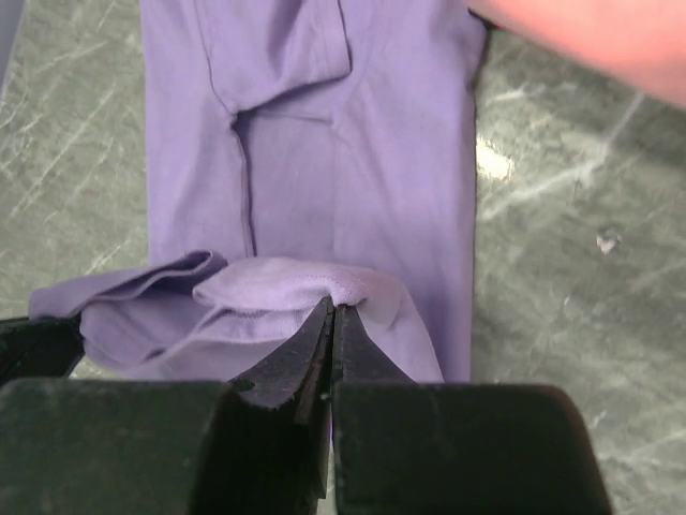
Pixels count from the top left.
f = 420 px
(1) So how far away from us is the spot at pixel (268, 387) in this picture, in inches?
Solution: About 3 inches
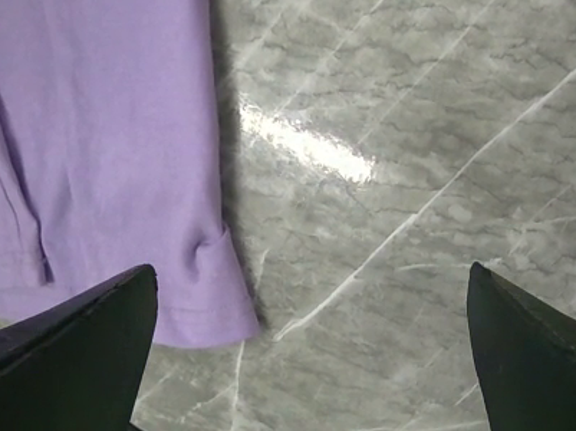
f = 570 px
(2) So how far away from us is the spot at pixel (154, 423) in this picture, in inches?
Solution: About 13 inches
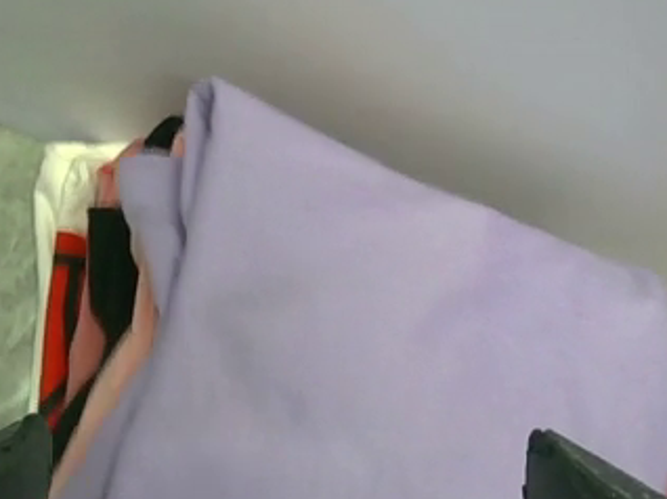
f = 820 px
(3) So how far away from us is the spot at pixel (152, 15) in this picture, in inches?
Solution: About 13 inches
